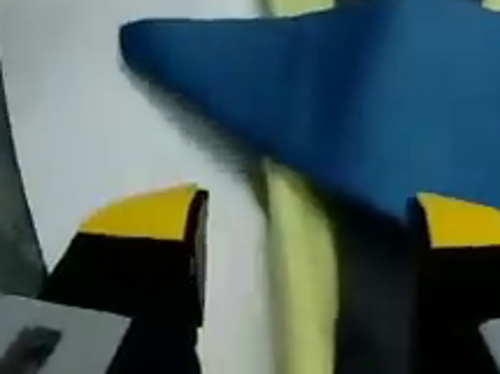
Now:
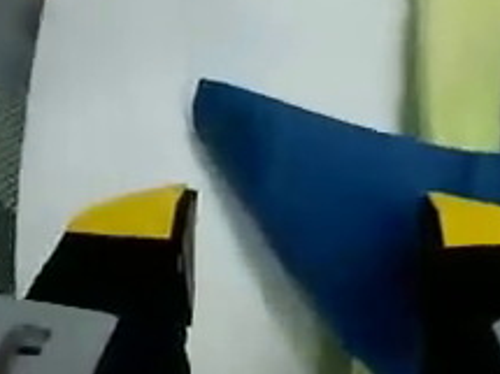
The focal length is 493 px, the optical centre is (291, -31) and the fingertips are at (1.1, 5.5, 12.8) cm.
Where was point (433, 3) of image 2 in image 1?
out of view
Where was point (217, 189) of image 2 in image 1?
[148, 93]
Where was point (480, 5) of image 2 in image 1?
out of view
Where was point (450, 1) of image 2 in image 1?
out of view
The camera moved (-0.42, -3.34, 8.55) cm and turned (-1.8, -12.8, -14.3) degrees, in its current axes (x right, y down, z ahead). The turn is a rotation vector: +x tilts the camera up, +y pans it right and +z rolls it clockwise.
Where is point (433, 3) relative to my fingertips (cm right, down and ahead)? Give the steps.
In image 1: out of view, so can't triangulate
Depth by eye ~ 21.6 cm
Right of the camera ~ 6.4 cm
Down from the camera ~ 1.5 cm
From the fingertips = (right, down, depth) - fingertips = (6.4, 1.5, 21.6) - (1.1, 5.5, 12.8) = (5.3, -4.0, 8.8) cm
Between the fingers? no
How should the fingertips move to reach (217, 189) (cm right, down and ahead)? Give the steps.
In image 1: (148, 93)
Lens distortion: too large to triangulate
Depth by eye ~ 16.0 cm
Right of the camera ~ -2.6 cm
Down from the camera ~ 7.8 cm
From the fingertips = (right, down, depth) - fingertips = (-2.6, 7.8, 16.0) - (1.1, 5.5, 12.8) = (-3.7, 2.3, 3.2) cm
Between the fingers? no
